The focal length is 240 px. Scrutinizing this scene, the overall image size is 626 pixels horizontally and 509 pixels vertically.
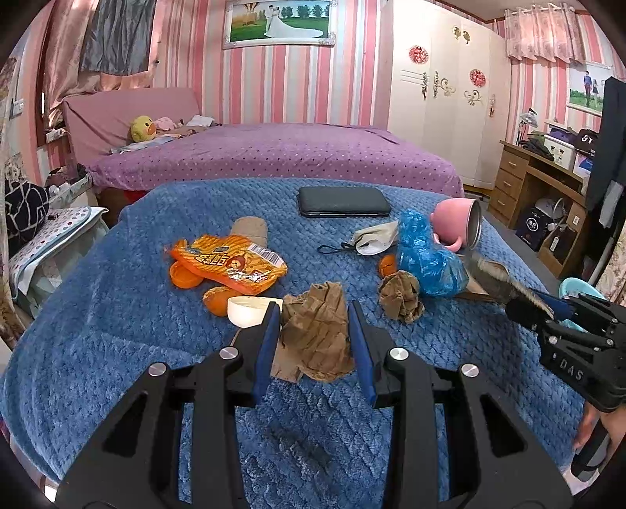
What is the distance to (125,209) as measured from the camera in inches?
13.66

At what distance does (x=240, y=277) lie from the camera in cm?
22.3

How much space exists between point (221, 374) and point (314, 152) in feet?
3.38

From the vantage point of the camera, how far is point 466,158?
7.122 feet

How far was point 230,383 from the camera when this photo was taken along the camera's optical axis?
0.06 meters

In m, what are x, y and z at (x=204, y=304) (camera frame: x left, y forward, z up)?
(0.097, 0.198, -0.049)

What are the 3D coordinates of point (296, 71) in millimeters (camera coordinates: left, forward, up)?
(186, 2253, 2066)

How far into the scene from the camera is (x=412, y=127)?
205.4 centimetres

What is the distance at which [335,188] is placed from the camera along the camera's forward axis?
1.395 ft

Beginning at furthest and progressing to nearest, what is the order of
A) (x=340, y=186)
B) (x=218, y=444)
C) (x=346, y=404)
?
(x=340, y=186)
(x=346, y=404)
(x=218, y=444)

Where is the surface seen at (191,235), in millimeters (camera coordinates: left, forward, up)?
(171, 311, 20)

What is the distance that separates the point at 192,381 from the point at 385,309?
0.575 feet

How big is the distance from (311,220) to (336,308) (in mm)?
266

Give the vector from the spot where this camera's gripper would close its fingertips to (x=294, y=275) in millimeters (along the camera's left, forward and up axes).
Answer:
(20, 130, 6)

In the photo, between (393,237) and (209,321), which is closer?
(209,321)

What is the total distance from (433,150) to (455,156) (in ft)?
0.96

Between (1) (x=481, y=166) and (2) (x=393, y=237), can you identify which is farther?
(1) (x=481, y=166)

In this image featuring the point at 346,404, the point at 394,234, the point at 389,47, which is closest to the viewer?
the point at 346,404

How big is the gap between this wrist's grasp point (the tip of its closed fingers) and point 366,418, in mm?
88

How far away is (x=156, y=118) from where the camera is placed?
64.49 inches

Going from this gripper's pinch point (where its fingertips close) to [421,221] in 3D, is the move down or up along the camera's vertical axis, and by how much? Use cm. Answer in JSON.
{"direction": "up", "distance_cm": 6.2}

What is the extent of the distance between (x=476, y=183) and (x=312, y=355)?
3015 millimetres

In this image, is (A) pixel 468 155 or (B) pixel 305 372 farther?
(A) pixel 468 155

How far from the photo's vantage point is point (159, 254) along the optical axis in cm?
26.7

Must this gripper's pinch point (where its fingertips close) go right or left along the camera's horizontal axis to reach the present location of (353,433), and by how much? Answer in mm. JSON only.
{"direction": "right", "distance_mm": 27}

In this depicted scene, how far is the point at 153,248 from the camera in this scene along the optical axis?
278 millimetres

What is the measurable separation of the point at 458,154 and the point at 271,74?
2.32 m
